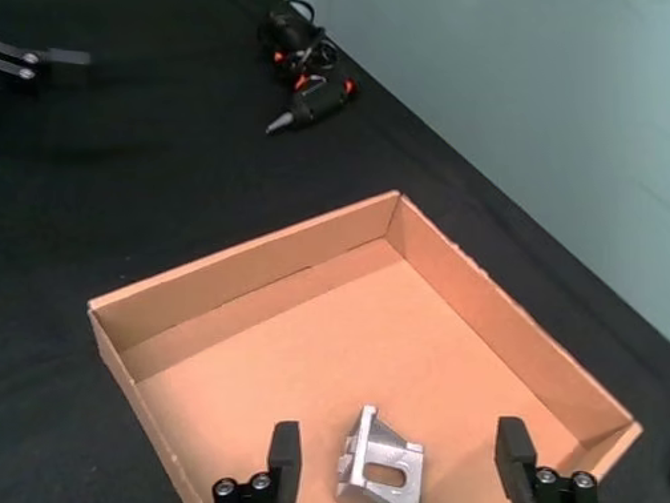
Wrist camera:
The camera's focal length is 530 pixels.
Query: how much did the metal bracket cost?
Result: i can't tell its price from a photo.
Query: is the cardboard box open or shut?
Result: it's open at the top.
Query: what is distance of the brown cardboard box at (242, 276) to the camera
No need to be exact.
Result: 30 cm
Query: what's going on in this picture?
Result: two black gripper fingers are over an open cardboard box with a silver metal bracket in it, on a black surface with a black and orange corded tool further back.
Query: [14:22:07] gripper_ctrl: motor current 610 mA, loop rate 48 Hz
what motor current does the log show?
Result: the log shows a motor current of 610 mA.
